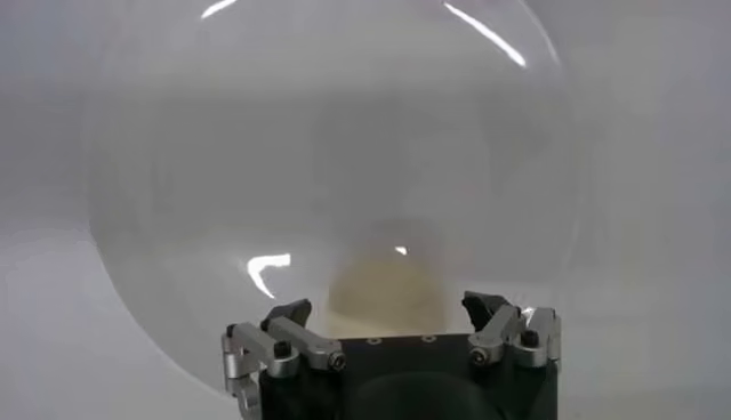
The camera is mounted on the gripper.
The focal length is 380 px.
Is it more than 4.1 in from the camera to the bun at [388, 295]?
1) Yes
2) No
1
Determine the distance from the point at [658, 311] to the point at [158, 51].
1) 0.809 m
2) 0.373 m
2
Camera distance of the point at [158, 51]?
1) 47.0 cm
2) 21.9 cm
2
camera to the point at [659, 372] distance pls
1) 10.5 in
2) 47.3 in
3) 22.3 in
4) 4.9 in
1
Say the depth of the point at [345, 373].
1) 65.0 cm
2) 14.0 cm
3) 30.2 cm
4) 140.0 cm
2
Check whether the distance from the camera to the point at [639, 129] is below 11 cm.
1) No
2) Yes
1
